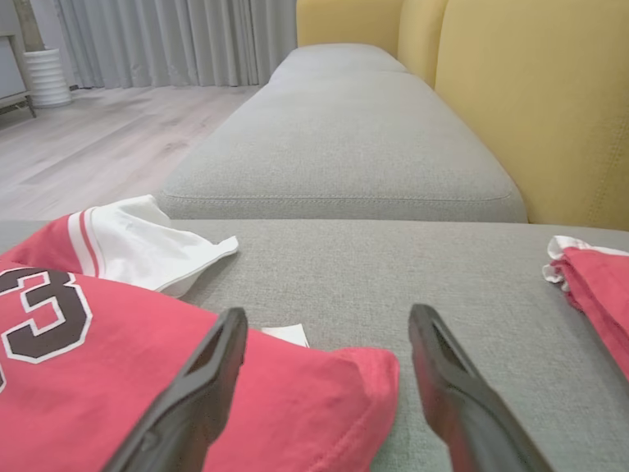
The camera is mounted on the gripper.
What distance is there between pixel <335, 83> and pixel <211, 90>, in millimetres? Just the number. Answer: 2547
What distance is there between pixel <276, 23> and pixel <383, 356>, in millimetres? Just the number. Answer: 3647
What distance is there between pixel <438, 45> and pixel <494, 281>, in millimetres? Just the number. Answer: 1422
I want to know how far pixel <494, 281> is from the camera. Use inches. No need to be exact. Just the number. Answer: 11
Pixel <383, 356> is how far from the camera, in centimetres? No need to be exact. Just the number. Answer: 20
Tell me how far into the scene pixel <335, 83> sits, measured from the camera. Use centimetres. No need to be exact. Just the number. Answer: 115
